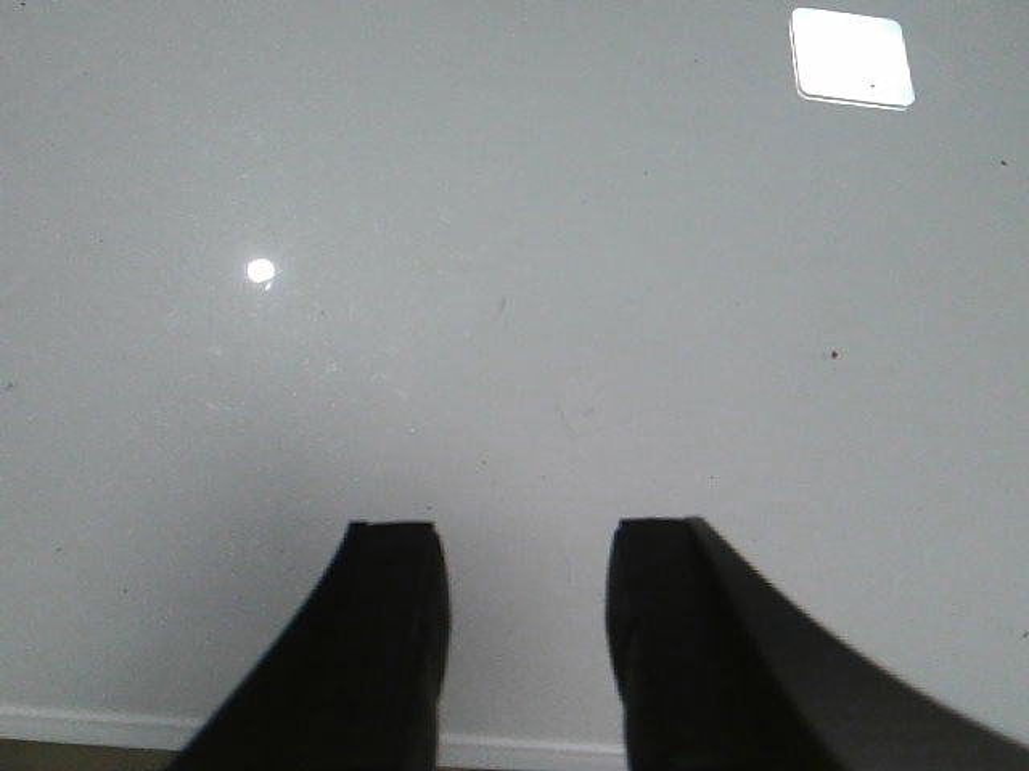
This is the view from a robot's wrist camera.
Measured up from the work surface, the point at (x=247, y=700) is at 22.2 cm.
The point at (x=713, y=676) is 22.1 cm above the work surface.
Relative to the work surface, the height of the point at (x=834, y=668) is 22.9 cm.
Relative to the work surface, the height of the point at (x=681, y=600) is 21.2 cm.
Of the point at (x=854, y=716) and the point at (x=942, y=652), the point at (x=854, y=716) is higher.
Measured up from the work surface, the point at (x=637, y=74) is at 0.0 cm.
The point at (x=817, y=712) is 23.3 cm above the work surface.
